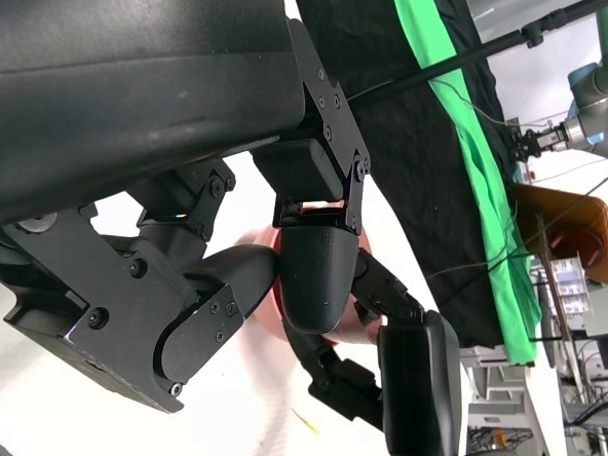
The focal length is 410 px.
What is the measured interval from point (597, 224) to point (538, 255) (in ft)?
0.500

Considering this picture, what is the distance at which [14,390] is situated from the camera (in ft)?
0.632

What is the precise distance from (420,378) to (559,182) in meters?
1.799

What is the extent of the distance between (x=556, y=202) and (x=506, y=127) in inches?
10.92

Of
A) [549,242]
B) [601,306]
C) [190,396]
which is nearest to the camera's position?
[190,396]

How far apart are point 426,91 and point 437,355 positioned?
682 mm

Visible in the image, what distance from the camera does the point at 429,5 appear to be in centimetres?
76.4

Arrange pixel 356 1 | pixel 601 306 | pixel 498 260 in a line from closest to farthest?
pixel 356 1 → pixel 498 260 → pixel 601 306

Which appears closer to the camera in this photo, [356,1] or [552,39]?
[356,1]

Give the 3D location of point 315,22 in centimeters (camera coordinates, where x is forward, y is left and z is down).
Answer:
(76.4, -2.2, -38.9)

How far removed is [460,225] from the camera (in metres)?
0.905

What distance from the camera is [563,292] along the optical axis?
0.997m

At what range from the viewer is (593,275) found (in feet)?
3.471

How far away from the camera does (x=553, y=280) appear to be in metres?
0.974

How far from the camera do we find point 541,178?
1.698 m

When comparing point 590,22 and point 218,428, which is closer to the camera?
point 218,428

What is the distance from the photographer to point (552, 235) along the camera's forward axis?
1.113m

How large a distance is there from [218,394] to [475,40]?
3.862 feet

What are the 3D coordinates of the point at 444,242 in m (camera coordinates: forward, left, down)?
(0.938, -0.326, 0.035)

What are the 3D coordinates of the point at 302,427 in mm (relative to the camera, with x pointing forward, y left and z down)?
(355, 1, 176)

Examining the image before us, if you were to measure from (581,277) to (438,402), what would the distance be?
0.966 meters

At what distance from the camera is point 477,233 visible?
901 millimetres

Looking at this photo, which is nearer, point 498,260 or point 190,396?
point 190,396
